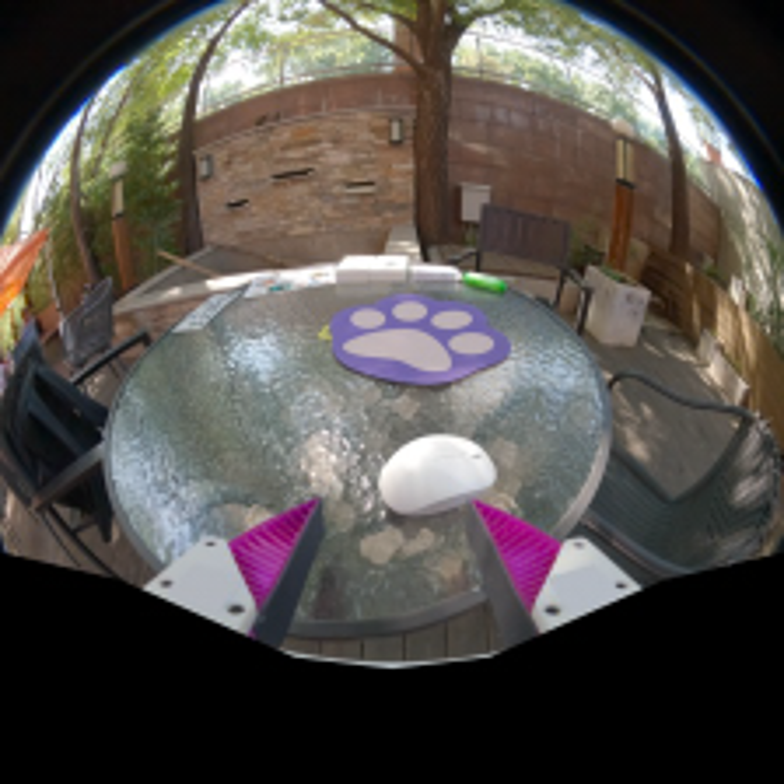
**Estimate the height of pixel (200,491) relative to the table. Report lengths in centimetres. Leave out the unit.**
0.0

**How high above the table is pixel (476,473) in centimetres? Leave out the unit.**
2.2

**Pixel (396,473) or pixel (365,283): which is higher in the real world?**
pixel (396,473)

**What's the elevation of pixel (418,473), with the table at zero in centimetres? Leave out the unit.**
3.1

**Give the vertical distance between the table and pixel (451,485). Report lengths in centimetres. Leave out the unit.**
2.4

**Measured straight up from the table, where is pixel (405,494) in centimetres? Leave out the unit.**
2.0

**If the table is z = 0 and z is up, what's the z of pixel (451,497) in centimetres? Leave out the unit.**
1.6

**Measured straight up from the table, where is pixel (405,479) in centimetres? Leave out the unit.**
2.8

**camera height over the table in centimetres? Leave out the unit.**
21.7

